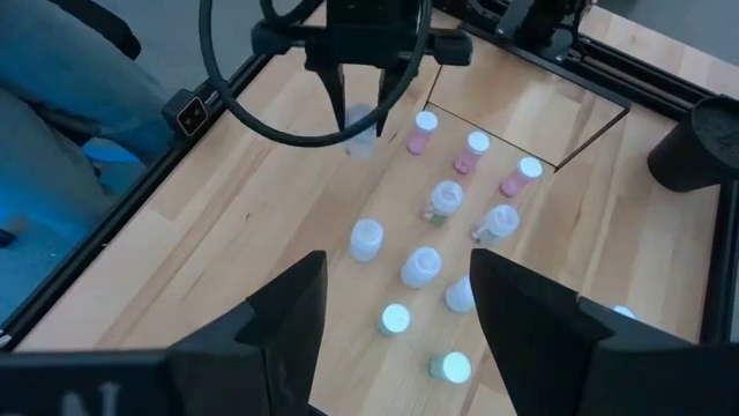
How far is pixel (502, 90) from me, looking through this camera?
61.4cm
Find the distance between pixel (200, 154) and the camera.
51.7cm
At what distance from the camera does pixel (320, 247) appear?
48.2cm
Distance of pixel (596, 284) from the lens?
50.0cm
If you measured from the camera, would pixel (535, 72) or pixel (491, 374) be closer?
pixel (491, 374)
